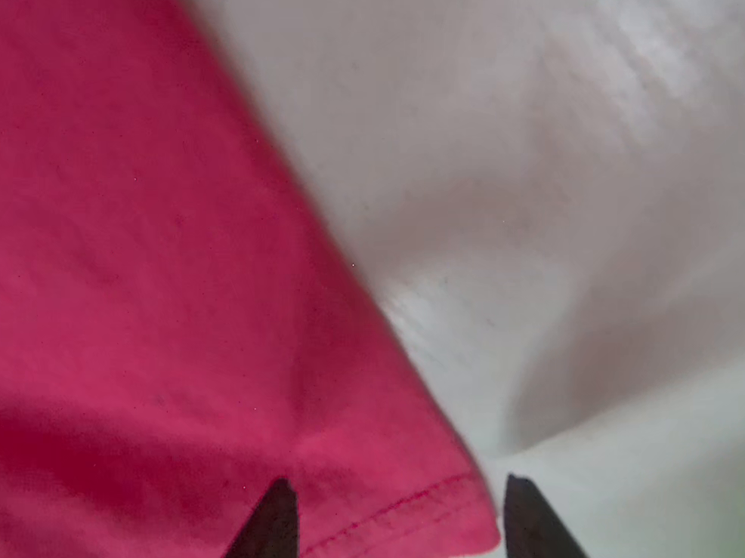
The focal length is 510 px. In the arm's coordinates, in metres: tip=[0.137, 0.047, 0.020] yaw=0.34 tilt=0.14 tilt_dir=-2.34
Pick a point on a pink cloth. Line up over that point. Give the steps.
Pink cloth: pixel (38, 319)
Where the gripper would land: (405, 440)
Offset right in the image ≈ -0.069 m
Offset up in the image ≈ 0.028 m
Image right, in the arm's axes = (cos(yaw), sin(yaw)) = (cos(0.34), sin(0.34)) = (0.943, 0.333)
Image up, in the arm's axes = (-sin(yaw), cos(yaw)) = (-0.333, 0.943)
Move = offset right × image right + offset up × image up = -0.069 × (0.943, 0.333) + 0.028 × (-0.333, 0.943) = (-0.074, 0.003) m
Target = tip + move = (0.137, 0.047) + (-0.074, 0.003) = (0.063, 0.050) m
Distance to move = √((-0.074)² + 0.003²) = 0.074 m
Lined up to begin with (within 0.02 m)? 0.074 ≥ 0.02, so no
